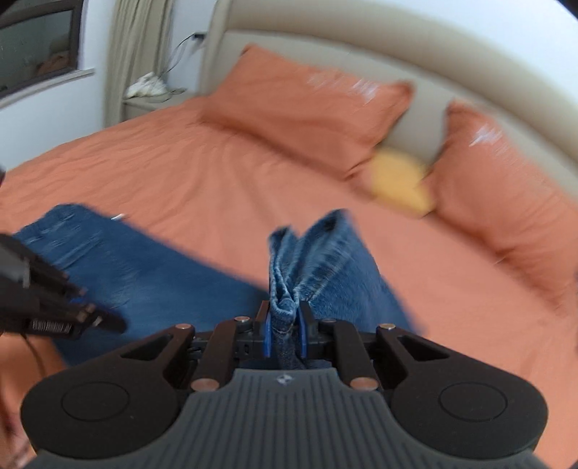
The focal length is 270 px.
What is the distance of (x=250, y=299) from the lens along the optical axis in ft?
1.26

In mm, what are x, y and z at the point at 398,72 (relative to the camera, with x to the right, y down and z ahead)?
(388, -597, 735)

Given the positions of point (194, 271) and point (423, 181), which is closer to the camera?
point (194, 271)

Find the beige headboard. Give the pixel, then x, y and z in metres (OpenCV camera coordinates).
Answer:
[360,54], at (0.268, -0.690, 0.772)

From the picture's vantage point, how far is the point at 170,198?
0.53 m

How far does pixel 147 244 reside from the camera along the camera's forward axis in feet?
1.35

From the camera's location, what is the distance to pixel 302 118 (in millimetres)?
718

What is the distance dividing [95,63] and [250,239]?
1607 millimetres

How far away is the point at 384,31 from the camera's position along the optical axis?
0.69m

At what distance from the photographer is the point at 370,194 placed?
26.37 inches

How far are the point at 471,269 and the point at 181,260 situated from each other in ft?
2.09

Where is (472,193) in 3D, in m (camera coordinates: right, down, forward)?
(0.529, -0.143, 0.624)

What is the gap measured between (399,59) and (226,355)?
1.03 m

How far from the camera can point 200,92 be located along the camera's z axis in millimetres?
1207

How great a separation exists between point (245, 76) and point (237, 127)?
0.732 feet

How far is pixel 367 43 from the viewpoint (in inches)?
29.16

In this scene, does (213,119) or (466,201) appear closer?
(466,201)

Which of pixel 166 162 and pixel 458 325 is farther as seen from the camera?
pixel 166 162
